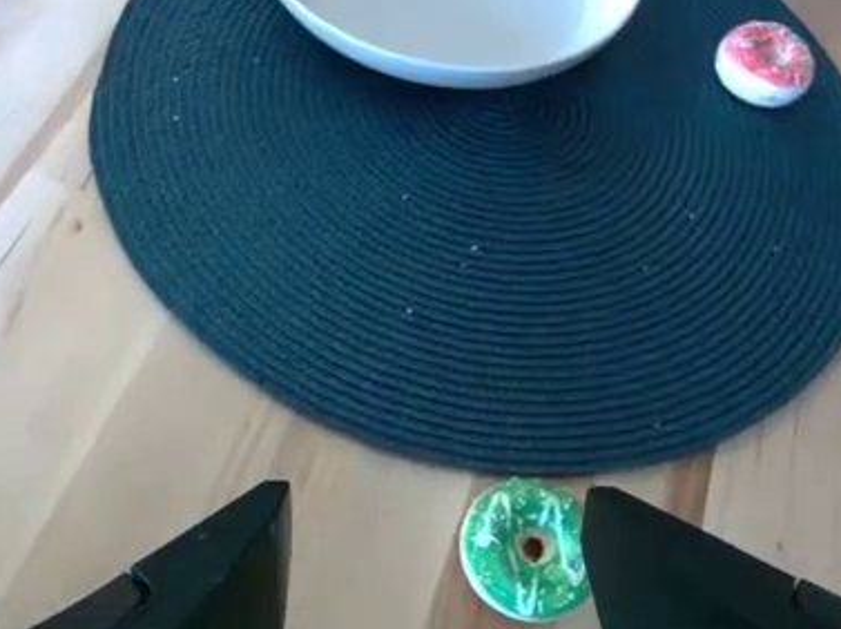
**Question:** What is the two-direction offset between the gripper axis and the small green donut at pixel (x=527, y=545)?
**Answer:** 4cm right; 8cm down

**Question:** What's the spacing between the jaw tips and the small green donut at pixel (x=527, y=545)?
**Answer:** 15cm

